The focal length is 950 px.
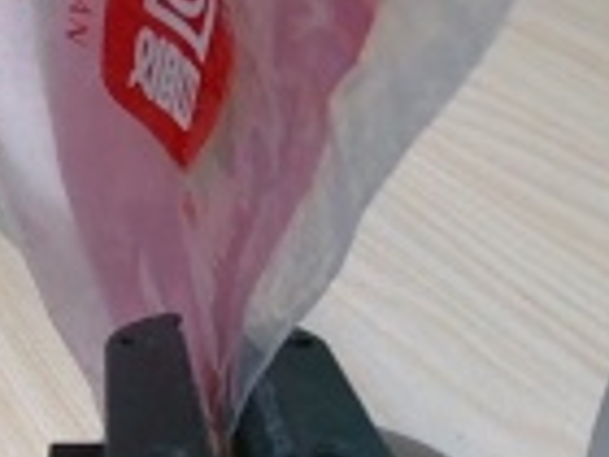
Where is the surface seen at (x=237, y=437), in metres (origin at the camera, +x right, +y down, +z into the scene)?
(-0.007, 0.021, 0.096)

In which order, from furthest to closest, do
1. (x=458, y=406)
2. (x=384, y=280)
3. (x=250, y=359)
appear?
(x=384, y=280) > (x=458, y=406) > (x=250, y=359)

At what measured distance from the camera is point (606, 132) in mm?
399

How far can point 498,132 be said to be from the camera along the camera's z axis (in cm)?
39.9

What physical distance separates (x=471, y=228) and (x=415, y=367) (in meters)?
0.069

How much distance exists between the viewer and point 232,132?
94 mm

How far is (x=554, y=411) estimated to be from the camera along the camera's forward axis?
0.977 feet

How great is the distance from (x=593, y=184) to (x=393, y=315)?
10.0 centimetres

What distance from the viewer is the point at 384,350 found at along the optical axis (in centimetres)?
31.6

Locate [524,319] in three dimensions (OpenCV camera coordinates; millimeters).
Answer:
(70, 31, 326)

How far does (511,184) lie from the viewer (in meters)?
0.377

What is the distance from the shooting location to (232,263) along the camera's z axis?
3.81 inches

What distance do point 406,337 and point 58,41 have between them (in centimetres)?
22.5

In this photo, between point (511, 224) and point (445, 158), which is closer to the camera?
point (511, 224)

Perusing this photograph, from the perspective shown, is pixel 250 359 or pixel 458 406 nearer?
pixel 250 359

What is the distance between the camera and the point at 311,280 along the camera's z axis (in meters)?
0.093

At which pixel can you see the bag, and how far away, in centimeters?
(158, 10), 9.6 centimeters
